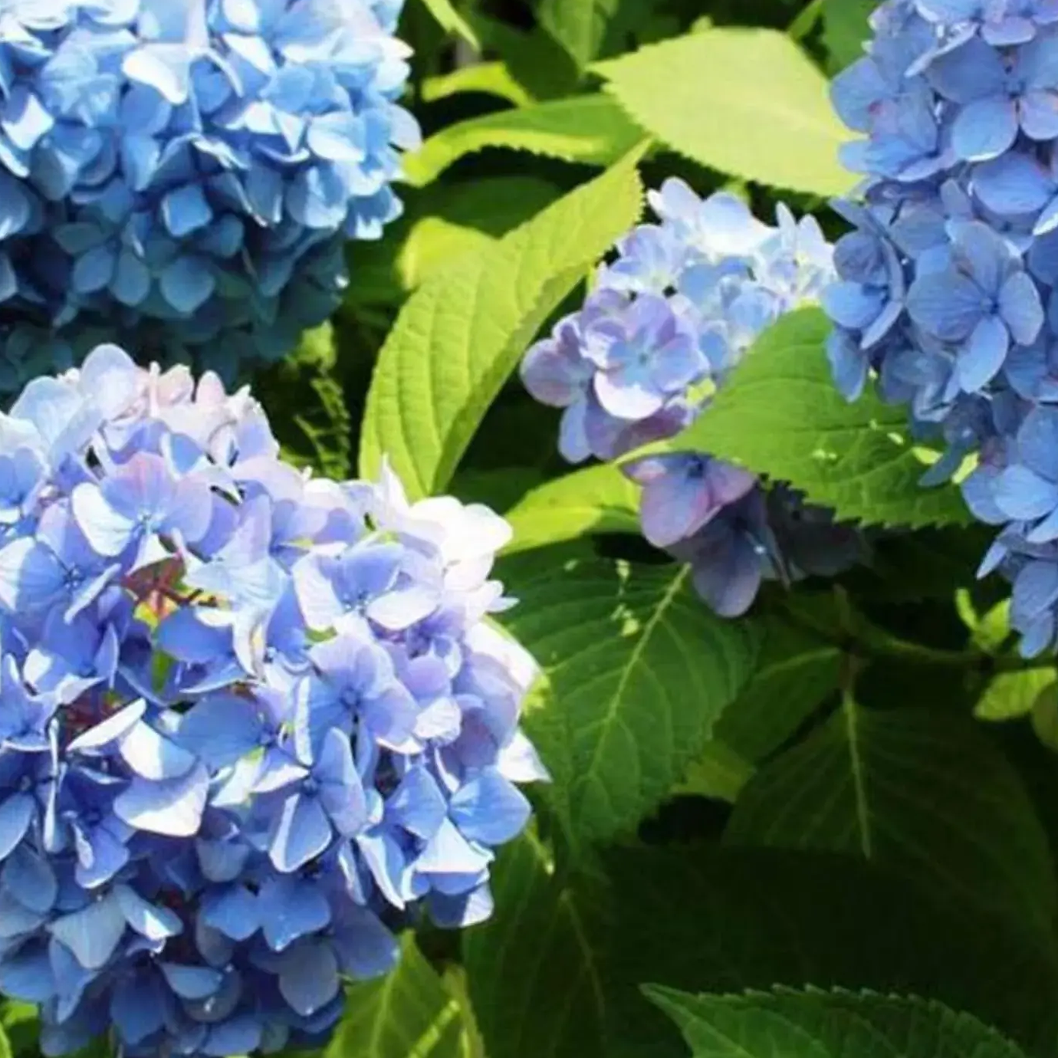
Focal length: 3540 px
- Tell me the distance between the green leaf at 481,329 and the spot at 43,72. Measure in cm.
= 12.3
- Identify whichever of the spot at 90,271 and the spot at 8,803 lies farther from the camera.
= spot at 90,271
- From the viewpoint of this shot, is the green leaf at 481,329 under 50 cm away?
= no
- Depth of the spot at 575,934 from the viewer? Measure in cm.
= 75.5
